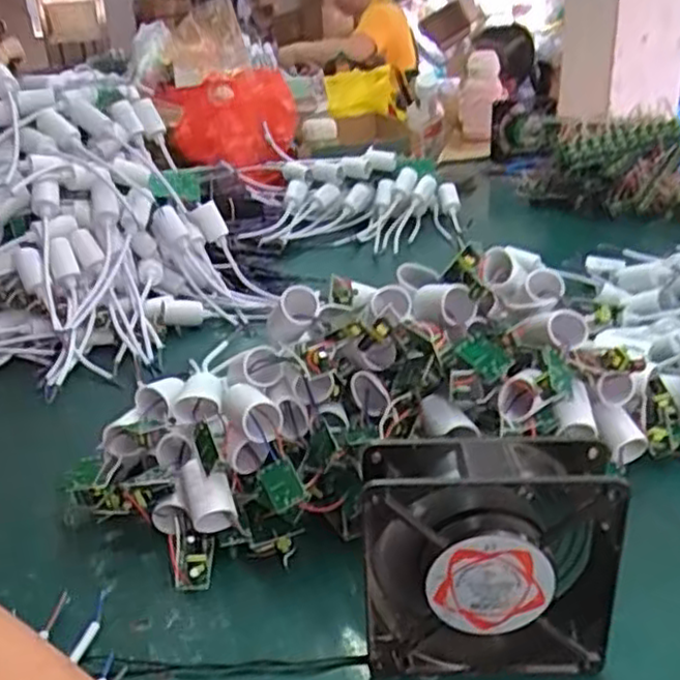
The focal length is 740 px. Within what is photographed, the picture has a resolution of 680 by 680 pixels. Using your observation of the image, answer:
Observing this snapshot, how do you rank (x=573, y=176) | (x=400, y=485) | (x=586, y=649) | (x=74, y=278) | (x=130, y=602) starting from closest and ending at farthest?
(x=400, y=485)
(x=586, y=649)
(x=130, y=602)
(x=74, y=278)
(x=573, y=176)

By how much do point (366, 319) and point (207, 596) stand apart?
0.197 metres

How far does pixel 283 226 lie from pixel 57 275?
16.07 inches

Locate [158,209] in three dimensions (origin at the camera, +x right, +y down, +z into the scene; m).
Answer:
(-0.210, -0.151, 0.864)

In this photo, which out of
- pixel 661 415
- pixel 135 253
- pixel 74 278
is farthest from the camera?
pixel 135 253

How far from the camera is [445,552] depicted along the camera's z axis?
0.345 meters

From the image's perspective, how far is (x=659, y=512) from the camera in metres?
0.490

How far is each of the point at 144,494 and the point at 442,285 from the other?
24.9 centimetres

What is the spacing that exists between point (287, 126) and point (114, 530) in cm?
106.4

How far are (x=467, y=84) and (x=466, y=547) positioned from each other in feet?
5.445

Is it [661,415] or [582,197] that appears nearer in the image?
[661,415]

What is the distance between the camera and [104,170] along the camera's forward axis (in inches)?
33.85

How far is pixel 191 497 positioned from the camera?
46.4 cm

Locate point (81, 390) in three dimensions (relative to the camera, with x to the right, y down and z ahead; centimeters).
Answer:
(-24.7, 4.8, 70.1)

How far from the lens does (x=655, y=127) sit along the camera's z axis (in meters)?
1.151

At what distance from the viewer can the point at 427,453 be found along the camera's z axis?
36.1 centimetres

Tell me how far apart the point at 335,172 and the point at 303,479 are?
0.770m

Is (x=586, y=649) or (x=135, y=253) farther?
(x=135, y=253)

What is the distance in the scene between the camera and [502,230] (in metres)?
1.359

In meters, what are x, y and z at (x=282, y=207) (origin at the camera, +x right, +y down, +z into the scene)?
(-0.089, -0.201, 1.142)

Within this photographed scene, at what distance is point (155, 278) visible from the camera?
86.1 centimetres

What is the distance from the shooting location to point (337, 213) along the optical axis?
3.871 feet

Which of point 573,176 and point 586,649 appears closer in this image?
point 586,649
